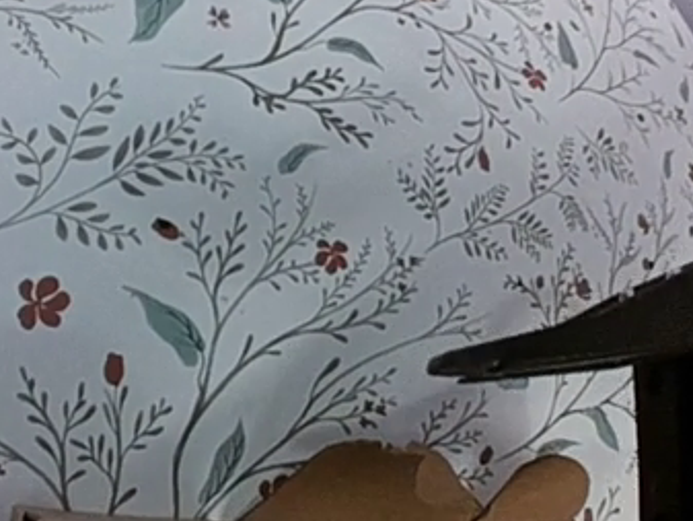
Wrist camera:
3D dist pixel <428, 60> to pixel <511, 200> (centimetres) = 7
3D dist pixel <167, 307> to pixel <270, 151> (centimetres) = 7
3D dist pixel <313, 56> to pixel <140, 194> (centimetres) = 10
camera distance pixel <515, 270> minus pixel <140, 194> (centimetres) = 9
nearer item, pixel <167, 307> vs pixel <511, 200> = pixel <167, 307>
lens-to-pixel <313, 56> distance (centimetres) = 28
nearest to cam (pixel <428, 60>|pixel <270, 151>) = pixel <270, 151>
